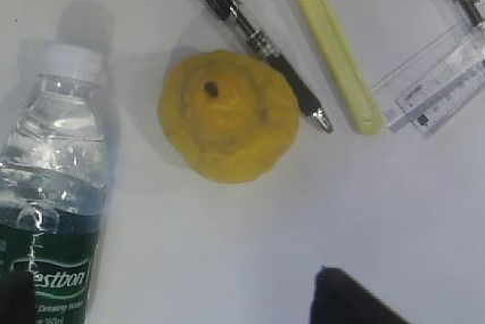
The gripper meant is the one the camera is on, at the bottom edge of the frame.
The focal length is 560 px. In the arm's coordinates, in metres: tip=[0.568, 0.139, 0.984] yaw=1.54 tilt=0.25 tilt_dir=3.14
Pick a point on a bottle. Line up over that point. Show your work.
Bottle: at (46, 226)
Spot straight below the gripper: (172, 173)
Gap right in the image ≈ -0.062 m
Gap up in the image ≈ -0.019 m
Image right, in the arm's axes = (cos(yaw), sin(yaw)) = (cos(1.54), sin(1.54)) = (0.031, 1.000)
Image up, in the arm's axes = (-sin(yaw), cos(yaw)) = (-1.000, 0.031)
Move = gap right × image right + gap up × image up = -0.062 × (0.031, 1.000) + (-0.019) × (-1.000, 0.031) = (0.017, -0.063) m
Target = tip + move = (0.568, 0.139) + (0.017, -0.063) = (0.585, 0.076) m
Distance to move = √(0.017² + (-0.063)²) = 0.065 m
Lined up before moving (within 0.02 m)? 0.065 ≥ 0.02, so no
